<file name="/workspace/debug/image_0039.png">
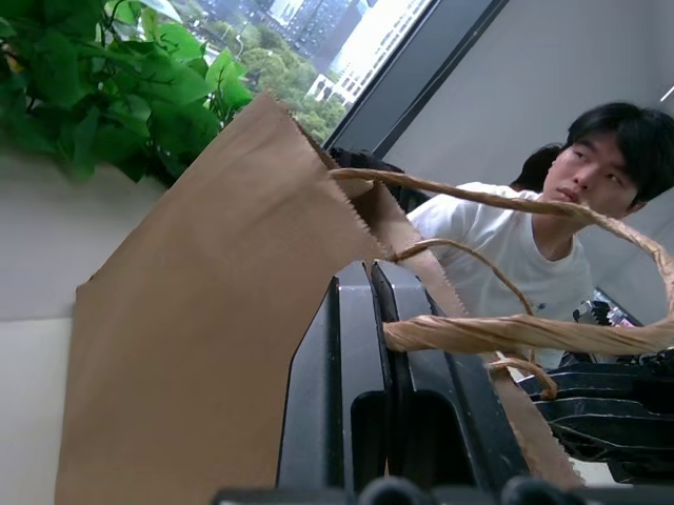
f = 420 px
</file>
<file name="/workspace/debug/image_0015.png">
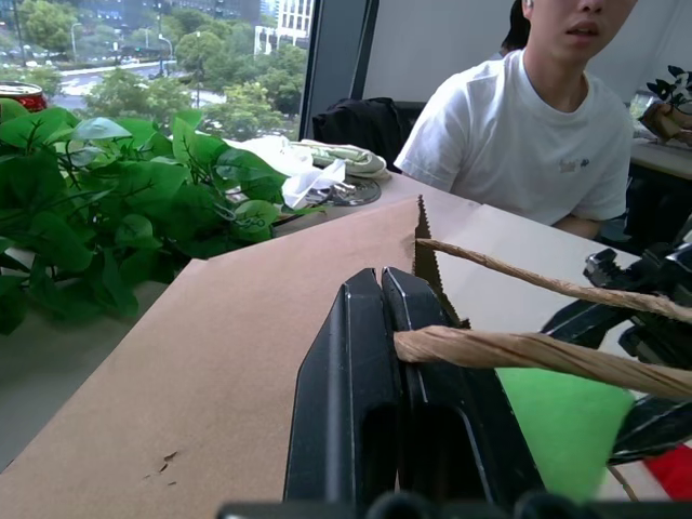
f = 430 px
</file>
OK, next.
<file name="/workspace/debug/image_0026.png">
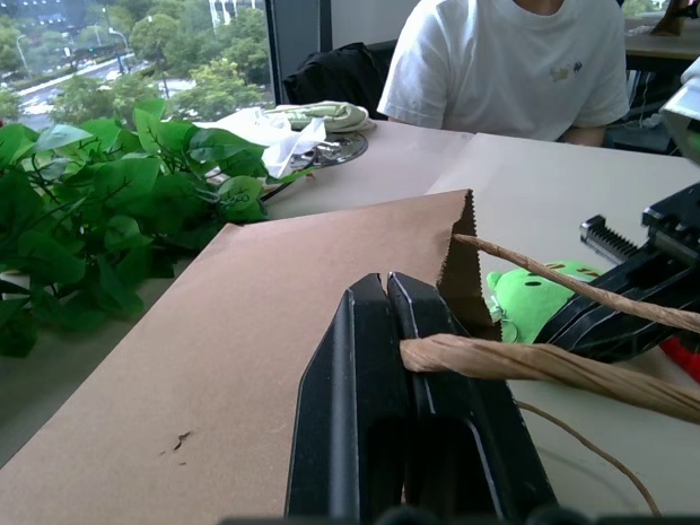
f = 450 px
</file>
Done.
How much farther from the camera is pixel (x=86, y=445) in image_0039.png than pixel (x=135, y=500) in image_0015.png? 3.1 centimetres
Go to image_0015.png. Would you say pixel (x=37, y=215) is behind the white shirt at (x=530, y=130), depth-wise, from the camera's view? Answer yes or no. no
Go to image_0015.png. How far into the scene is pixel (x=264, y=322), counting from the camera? approx. 15.9 centimetres
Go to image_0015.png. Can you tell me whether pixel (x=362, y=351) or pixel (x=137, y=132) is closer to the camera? pixel (x=362, y=351)
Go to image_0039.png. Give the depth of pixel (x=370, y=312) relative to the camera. approx. 7.0 centimetres
